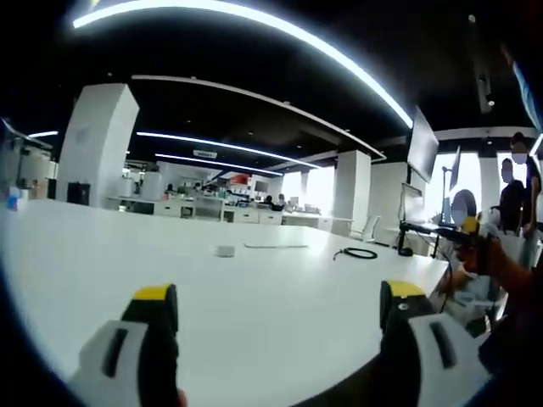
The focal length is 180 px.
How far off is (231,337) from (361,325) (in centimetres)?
20.6

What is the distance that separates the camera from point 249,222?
2.722 meters

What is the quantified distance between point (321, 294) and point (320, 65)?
277.6 cm

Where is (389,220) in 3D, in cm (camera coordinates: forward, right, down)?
(477.4, 350.0, 45.6)

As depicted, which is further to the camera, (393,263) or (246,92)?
(246,92)

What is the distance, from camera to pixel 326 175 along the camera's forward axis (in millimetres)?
6594

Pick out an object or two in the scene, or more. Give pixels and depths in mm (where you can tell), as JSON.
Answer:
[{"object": "little white charger adapter", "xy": [225, 251], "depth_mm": 518}, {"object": "big white desk", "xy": [127, 254], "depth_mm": 353}, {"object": "black Type-C cable", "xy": [357, 253]}, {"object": "thin pale strip", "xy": [277, 247], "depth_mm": 731}, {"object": "monitor", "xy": [422, 146], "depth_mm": 783}]

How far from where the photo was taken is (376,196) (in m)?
5.329

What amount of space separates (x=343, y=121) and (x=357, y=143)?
127.6 centimetres

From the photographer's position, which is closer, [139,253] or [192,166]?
[139,253]

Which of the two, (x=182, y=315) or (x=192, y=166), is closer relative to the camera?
(x=182, y=315)

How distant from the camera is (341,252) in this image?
0.728 m

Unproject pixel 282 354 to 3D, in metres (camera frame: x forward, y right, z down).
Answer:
(0.167, 0.009, 0.183)

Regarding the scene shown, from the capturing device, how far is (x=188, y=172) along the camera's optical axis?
18.891 feet

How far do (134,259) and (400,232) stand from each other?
1358 mm

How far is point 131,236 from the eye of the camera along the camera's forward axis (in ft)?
1.657

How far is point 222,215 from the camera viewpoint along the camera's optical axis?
7.917 ft

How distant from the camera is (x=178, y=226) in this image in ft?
2.693
